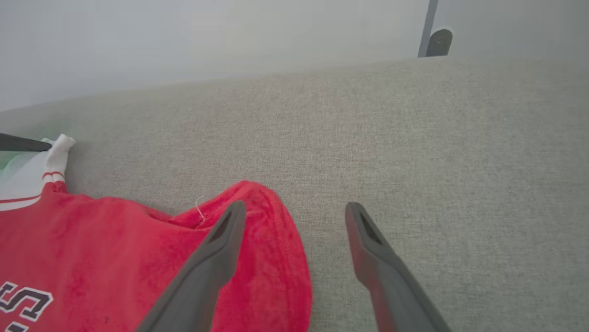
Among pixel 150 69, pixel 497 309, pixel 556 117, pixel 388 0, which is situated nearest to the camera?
pixel 497 309

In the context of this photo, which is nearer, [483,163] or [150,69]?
[483,163]

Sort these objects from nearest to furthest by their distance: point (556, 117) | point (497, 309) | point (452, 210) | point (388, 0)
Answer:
point (497, 309) < point (452, 210) < point (556, 117) < point (388, 0)

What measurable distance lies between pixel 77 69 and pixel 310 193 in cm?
63.9

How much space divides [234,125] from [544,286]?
10.95 inches

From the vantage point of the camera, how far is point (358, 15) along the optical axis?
43.9cm

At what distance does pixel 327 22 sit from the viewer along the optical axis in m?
0.450

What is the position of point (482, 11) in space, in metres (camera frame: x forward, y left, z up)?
(0.472, -0.363, 0.299)

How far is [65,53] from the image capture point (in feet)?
1.658

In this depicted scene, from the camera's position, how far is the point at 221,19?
44.9 centimetres

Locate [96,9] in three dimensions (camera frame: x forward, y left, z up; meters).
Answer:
(0.434, 0.361, 0.286)

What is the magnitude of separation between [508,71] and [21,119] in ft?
2.301

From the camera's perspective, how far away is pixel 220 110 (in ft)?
0.962

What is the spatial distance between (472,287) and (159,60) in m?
0.610

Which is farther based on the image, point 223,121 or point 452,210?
point 223,121

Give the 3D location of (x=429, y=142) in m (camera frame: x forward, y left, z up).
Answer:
(0.221, -0.119, 0.021)

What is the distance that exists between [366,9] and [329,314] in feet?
1.533

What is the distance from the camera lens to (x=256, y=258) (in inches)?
7.01

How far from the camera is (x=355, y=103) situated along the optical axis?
0.869ft

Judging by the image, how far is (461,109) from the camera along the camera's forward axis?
0.789 feet

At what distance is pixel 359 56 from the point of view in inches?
19.75

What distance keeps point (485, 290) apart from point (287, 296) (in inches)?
4.92
